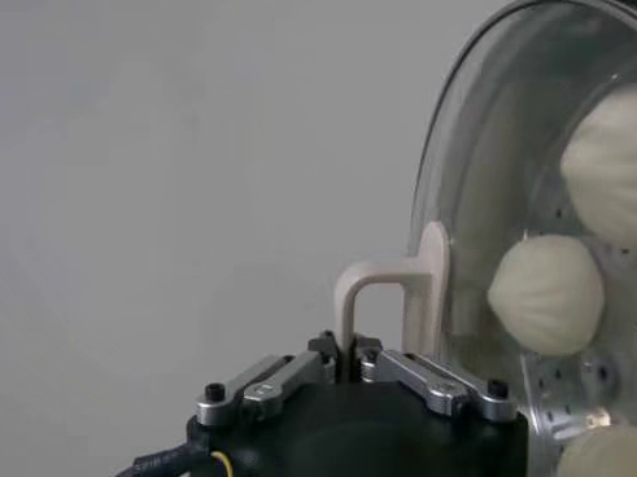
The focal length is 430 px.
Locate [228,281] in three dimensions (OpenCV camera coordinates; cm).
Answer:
(-11.1, 5.4, 52.8)

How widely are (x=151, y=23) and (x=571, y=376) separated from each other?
1.714 feet

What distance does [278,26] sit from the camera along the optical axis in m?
0.479

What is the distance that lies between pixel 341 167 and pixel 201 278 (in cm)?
21.7

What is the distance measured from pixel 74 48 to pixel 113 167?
138 mm

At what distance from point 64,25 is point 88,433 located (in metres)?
0.499

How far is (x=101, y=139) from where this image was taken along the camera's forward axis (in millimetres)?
499

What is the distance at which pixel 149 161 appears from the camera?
50.3 centimetres

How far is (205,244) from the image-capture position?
1.707 feet

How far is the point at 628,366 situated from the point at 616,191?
0.342 feet

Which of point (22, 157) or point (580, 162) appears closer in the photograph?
point (580, 162)

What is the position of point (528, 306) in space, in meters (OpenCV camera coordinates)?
(0.126, 0.041, 0.255)

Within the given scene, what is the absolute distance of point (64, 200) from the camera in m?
0.508

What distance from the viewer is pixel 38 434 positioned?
1.796 ft

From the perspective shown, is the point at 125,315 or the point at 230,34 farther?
the point at 125,315

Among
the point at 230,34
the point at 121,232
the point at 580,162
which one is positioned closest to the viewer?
the point at 580,162

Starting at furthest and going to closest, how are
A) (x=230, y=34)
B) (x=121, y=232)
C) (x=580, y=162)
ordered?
(x=121, y=232) → (x=230, y=34) → (x=580, y=162)

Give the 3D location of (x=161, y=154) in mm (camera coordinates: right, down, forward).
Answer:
(-184, -98, 503)

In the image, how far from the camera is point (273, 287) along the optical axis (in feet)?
1.741

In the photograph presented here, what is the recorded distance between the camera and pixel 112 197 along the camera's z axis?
1.669 ft

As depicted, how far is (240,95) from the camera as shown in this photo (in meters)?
0.495

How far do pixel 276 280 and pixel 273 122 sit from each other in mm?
190

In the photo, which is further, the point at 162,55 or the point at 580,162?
the point at 162,55
